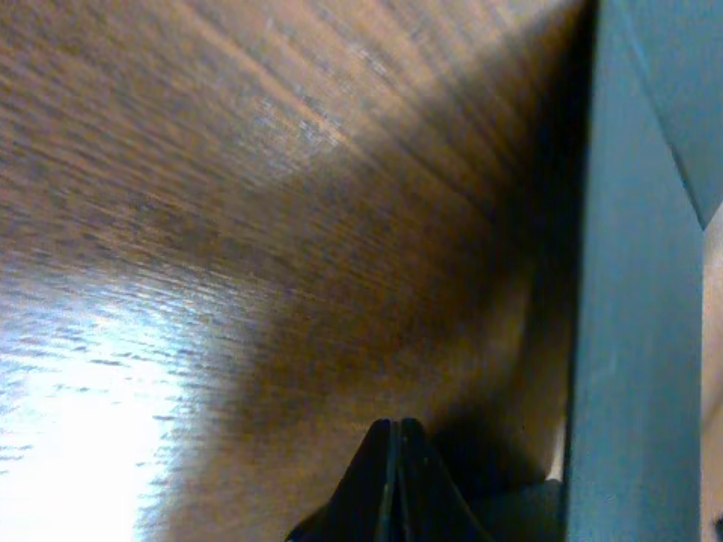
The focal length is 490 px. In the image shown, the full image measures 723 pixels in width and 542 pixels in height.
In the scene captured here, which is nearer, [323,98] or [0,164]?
[0,164]

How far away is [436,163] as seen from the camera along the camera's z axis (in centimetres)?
11.6

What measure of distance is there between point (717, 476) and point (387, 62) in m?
0.943

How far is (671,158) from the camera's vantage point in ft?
0.621

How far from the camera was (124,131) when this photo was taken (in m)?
0.074

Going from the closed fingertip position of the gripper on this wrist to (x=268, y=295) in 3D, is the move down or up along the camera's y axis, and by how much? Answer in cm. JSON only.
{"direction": "up", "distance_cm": 2.9}

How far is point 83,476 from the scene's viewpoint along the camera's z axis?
0.305 feet

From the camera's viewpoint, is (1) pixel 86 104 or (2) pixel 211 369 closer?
(1) pixel 86 104

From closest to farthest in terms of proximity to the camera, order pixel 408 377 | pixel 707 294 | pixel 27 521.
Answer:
pixel 27 521
pixel 408 377
pixel 707 294

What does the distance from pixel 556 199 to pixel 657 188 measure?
1.82 inches

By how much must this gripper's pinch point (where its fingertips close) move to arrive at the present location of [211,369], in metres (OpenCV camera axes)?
(-0.037, -0.014, 0.006)

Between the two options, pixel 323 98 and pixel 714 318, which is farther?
pixel 714 318

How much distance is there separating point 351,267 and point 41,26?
0.069 m

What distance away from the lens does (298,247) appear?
0.103m

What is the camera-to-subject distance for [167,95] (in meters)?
0.076

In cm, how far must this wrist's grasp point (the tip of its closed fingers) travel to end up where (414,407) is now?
6.1

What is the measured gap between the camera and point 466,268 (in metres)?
0.141

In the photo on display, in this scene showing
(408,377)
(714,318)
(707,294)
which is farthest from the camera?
(714,318)

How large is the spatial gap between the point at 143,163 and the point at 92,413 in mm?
45

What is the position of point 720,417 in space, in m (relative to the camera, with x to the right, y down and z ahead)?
(0.603, 0.247, 0.769)

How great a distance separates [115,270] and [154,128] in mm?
24

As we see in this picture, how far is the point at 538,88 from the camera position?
12.6cm

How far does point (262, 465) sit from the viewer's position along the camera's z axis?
0.123 metres

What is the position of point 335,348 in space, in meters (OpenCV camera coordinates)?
(-0.006, 0.019, 0.121)

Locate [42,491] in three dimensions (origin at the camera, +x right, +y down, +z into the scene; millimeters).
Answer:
(-56, 39, 90)

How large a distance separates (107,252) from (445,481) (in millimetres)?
62

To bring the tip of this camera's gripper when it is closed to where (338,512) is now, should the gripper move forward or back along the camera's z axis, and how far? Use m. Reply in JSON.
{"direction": "back", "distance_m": 0.034}
